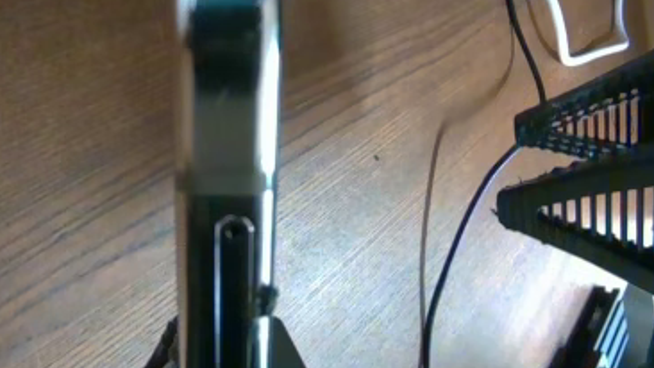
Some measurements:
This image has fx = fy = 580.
Point x=258, y=154 vs point x=124, y=315, which is nearer the lens? Tell me briefly.
Point x=258, y=154, I think.
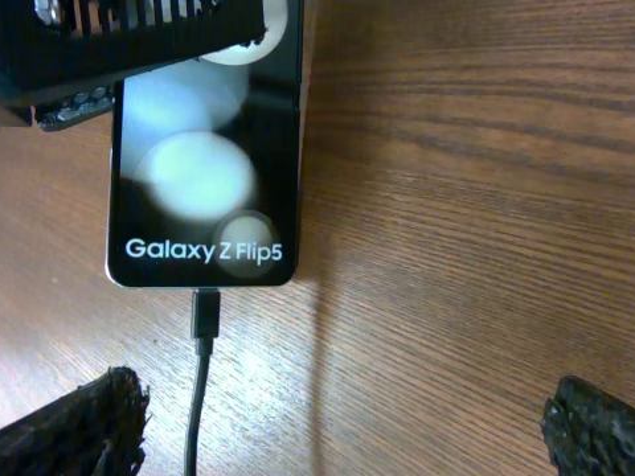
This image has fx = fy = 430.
Point x=528, y=171 vs point x=12, y=394, which is nearer the lens? Tell me briefly.
Point x=528, y=171, I think.
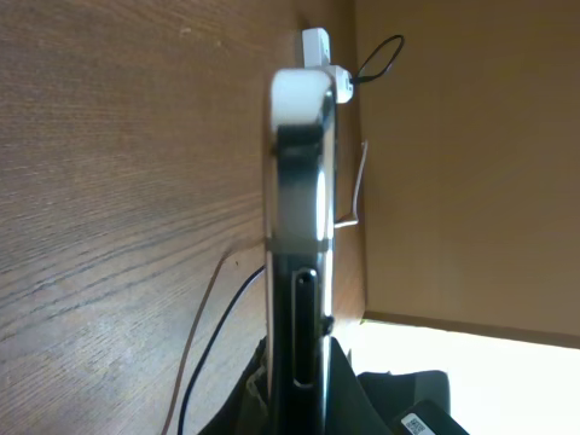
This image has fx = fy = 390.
Point x=135, y=337 vs point x=386, y=184, which is nearer the lens? Tell me briefly.
Point x=135, y=337, I think.
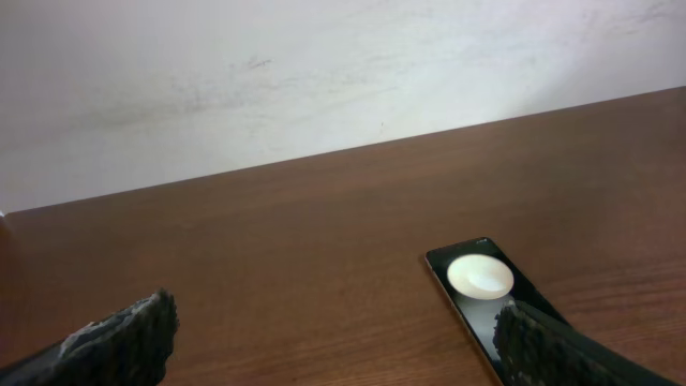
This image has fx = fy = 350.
Point x=175, y=284 vs point x=627, y=18, which is nearer the lens? Tell me briefly.
Point x=175, y=284, I think.
